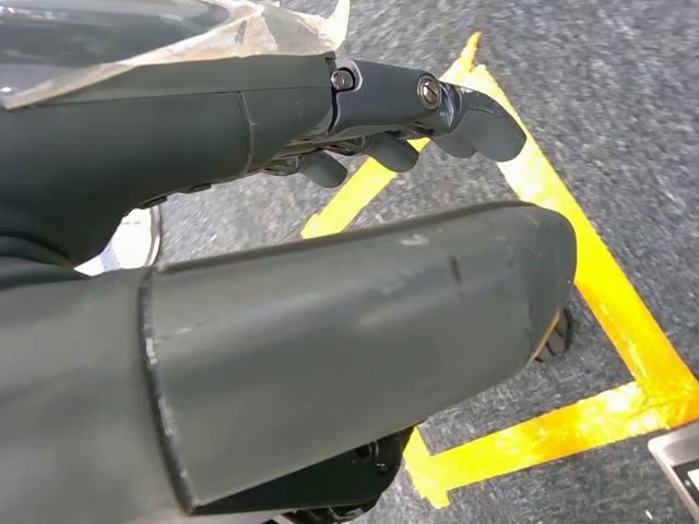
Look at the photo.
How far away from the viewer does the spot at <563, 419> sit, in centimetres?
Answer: 63.2
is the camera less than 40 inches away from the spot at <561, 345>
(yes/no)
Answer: Yes.
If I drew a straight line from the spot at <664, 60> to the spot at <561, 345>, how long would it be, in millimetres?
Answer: 364
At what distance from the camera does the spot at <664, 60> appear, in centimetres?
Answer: 49.4
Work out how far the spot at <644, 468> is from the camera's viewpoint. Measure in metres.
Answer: 0.556
